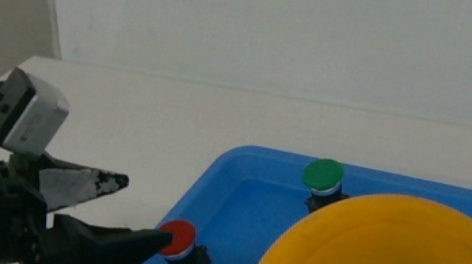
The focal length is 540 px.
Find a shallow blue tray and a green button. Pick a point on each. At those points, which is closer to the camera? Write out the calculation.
Shallow blue tray: at (244, 201), depth ≈ 58.9 cm
Green button: at (323, 173), depth ≈ 48.2 cm
Depths: 48.2 < 58.9
Closer: green button
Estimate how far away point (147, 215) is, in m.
0.60
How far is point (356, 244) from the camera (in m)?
0.07
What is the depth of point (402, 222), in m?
0.07
